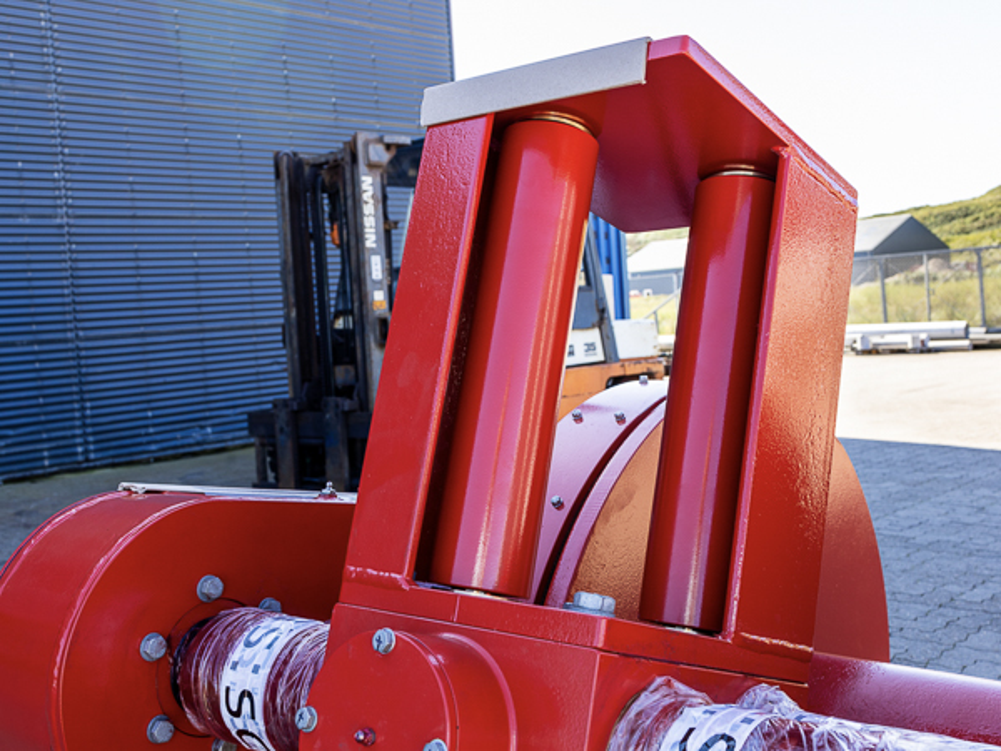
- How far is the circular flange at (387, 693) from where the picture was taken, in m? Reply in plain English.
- Measured from the camera, the circular flange at (387, 693) is 1.270 m away.
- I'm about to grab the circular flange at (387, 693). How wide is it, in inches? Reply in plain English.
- The true width of the circular flange at (387, 693) is 5.5 in.
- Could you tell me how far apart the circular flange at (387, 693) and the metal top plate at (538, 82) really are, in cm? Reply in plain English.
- distance from the circular flange at (387, 693) to the metal top plate at (538, 82) is roughly 64.4 cm
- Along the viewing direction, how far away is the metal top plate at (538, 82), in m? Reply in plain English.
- In camera coordinates, the metal top plate at (538, 82) has a depth of 1.369 m.
